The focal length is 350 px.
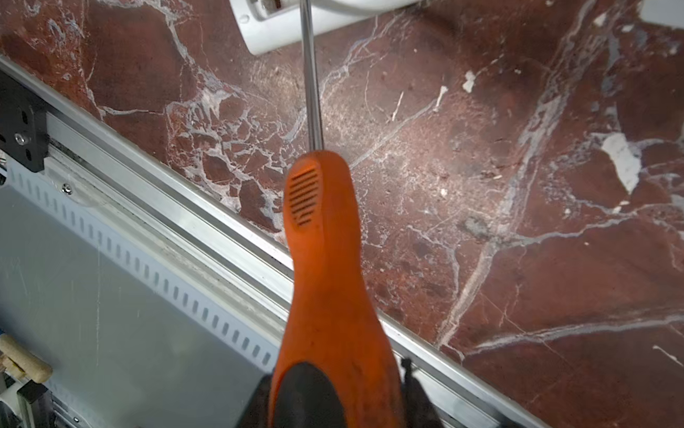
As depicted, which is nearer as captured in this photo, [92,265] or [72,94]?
[72,94]

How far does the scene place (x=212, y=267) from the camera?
0.958ft

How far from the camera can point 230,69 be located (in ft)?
0.677

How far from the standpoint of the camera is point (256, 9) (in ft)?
0.538

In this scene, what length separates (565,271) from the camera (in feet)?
0.624

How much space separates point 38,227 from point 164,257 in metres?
0.175

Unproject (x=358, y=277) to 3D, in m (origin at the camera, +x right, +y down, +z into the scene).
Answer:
(0.004, 0.015, 0.094)

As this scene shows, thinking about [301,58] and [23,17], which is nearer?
[301,58]

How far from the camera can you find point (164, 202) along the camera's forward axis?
27.8 cm

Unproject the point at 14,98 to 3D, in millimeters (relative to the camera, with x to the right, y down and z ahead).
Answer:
(-262, -87, 273)

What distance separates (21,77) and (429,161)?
12.84 inches

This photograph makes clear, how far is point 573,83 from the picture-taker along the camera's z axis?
0.495ft

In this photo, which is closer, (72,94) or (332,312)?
(332,312)

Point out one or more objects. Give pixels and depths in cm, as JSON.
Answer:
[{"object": "orange-handled screwdriver", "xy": [322, 263], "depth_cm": 9.3}]

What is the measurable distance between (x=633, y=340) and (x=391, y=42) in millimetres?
192

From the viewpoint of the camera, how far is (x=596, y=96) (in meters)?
0.150

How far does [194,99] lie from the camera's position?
225 millimetres

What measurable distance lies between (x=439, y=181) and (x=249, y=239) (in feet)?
0.474
